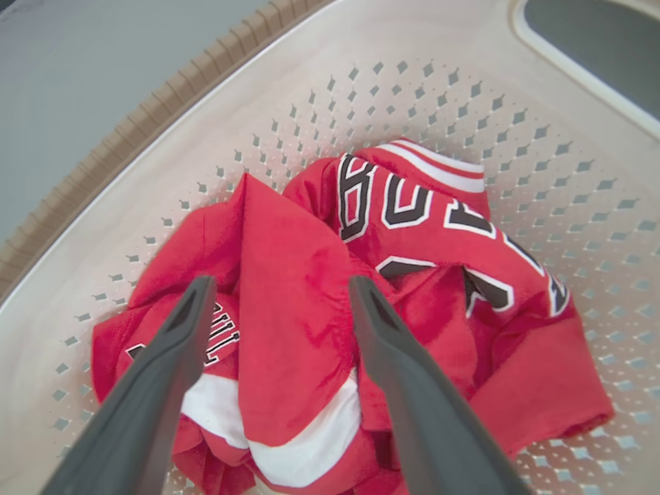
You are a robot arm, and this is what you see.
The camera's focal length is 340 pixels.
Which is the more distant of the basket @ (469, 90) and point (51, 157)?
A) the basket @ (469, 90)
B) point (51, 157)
B) point (51, 157)

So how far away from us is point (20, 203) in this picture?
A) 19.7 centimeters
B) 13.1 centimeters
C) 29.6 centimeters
C) 29.6 centimeters

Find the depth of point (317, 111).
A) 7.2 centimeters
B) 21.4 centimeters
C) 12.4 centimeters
B) 21.4 centimeters

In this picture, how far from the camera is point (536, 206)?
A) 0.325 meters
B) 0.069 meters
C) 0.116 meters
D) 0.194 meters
D) 0.194 meters

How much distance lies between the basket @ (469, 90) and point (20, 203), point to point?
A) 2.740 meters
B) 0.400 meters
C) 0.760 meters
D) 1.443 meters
B) 0.400 meters

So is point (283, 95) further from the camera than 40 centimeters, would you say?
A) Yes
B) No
B) No

